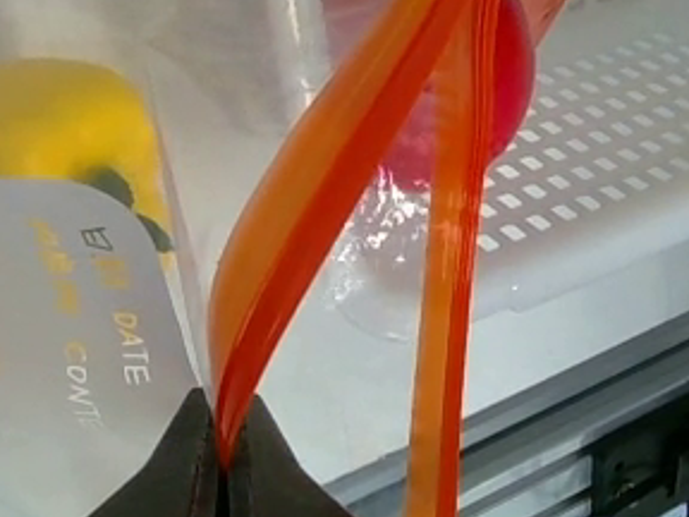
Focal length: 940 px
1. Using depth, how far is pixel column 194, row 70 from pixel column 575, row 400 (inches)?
10.9 in
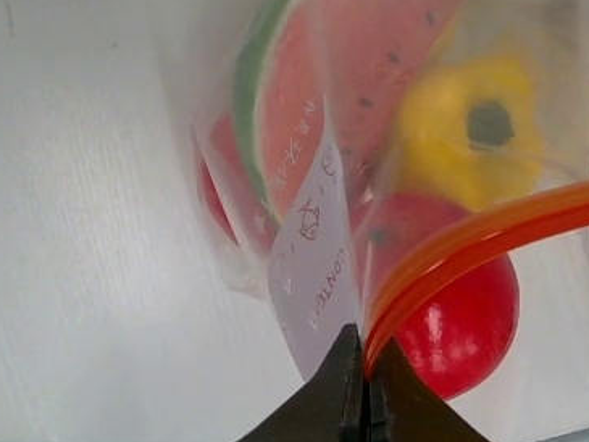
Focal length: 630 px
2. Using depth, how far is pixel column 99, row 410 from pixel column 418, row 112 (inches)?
10.1 in
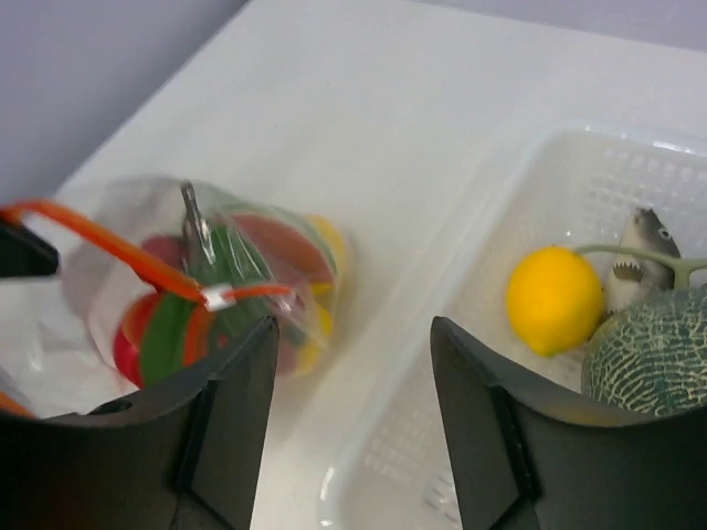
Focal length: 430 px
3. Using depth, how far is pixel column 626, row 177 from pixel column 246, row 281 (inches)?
11.6 in
